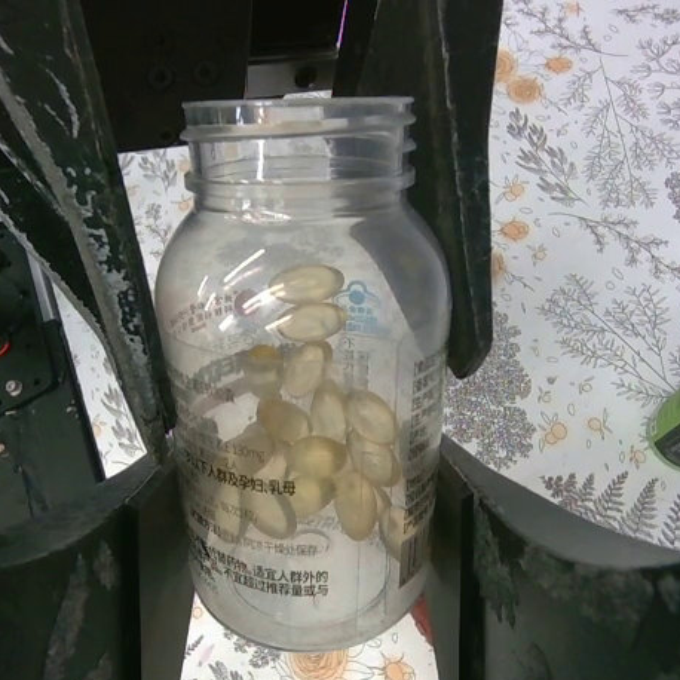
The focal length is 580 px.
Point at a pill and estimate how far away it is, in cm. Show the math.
Location: (305, 282)
Edges: (269, 284), (342, 284)
Span in the image = 342 − 269 = 73 px
Actual span ≈ 1.0 cm
Depth = focal length × actual span / span in the image = 580 × 1.0 / 73 = 7.9 cm
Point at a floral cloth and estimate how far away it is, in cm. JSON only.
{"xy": [636, 156], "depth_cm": 46.1}
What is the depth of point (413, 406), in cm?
9.1
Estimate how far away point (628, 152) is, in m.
0.46
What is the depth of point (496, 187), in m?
0.48
